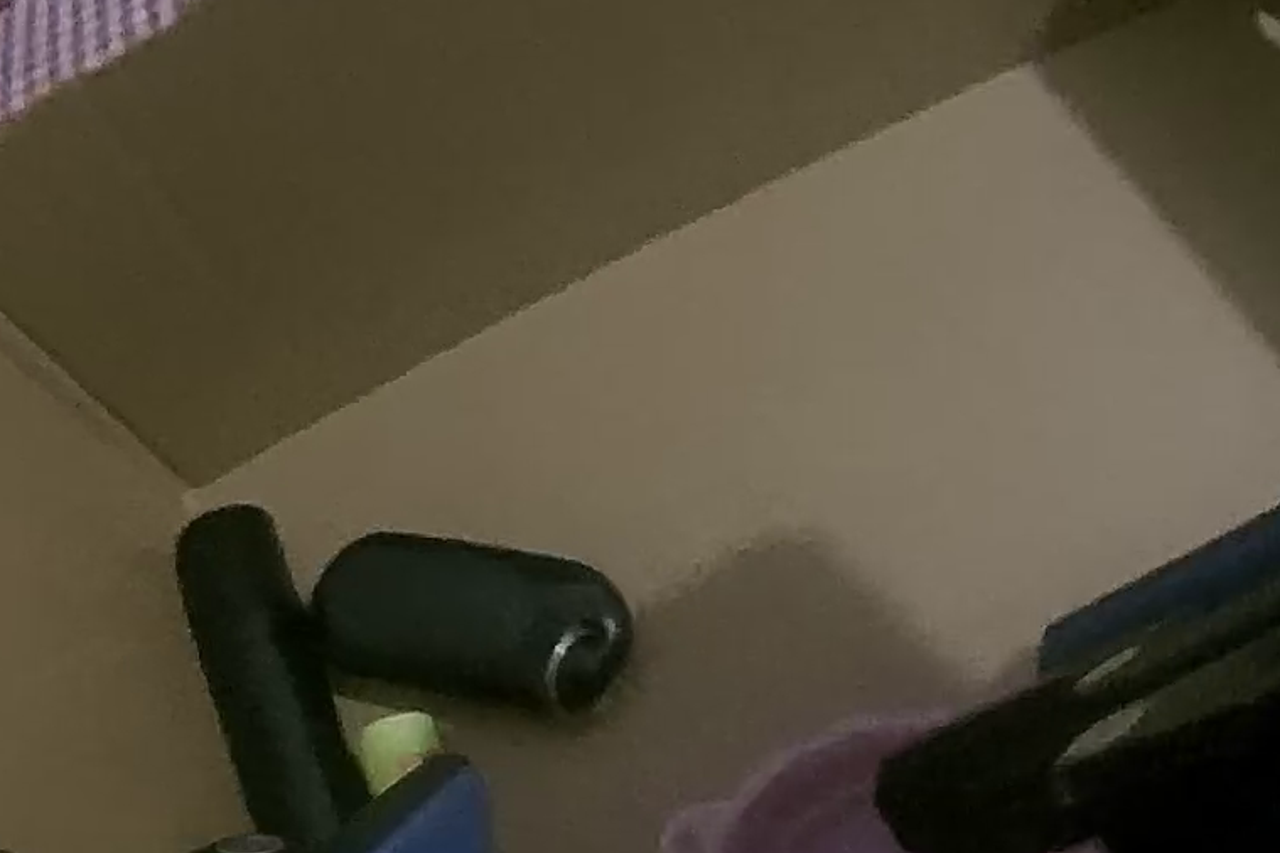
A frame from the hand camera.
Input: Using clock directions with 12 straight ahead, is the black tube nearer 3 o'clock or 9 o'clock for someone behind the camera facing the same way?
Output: 9 o'clock
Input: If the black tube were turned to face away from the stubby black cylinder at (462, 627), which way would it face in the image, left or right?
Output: Left
